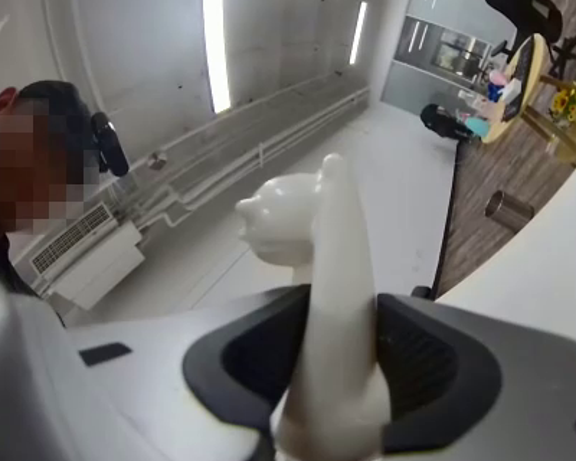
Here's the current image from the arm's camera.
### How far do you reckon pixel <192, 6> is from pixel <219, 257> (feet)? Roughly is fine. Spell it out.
nine feet

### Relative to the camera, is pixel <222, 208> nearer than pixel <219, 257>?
no

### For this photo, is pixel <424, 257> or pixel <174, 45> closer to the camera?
pixel <174, 45>

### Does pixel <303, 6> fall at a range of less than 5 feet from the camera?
no

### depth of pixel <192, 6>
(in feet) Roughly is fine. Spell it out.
five feet

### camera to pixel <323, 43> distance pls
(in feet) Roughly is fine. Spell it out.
eleven feet

